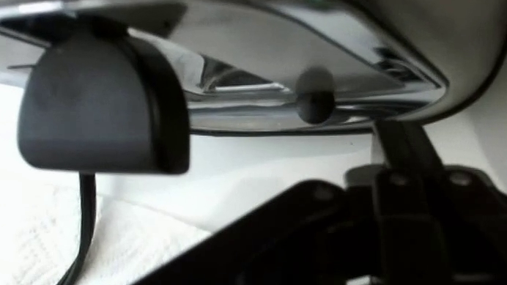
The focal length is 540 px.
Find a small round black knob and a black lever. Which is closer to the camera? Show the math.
Small round black knob: pixel (316, 104), depth ~ 17.9 cm
Black lever: pixel (98, 110), depth ~ 10.7 cm
Comparison: 10.7 < 17.9
Closer to the camera: black lever
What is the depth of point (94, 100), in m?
0.107
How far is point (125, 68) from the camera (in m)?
0.106
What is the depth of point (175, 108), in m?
0.109
